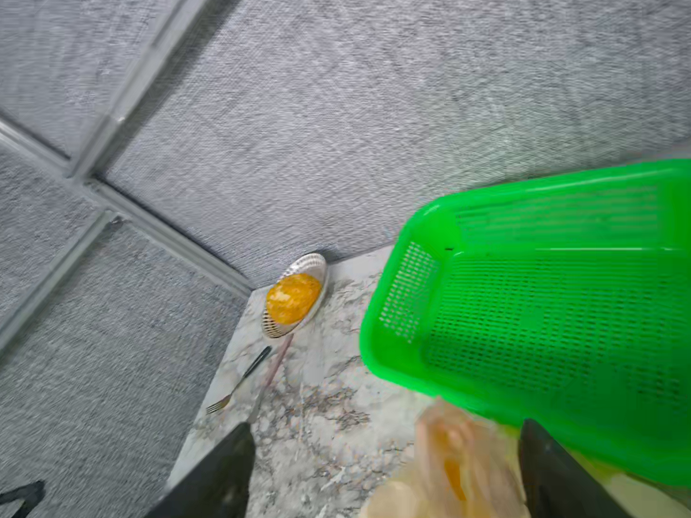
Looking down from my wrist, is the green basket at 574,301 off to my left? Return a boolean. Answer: false
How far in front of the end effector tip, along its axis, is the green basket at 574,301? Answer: Looks like 26.5 centimeters.
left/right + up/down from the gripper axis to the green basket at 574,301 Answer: Move 22.5 centimeters right and 12.6 centimeters down.
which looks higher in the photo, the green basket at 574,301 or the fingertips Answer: The green basket at 574,301 is higher in the photo.
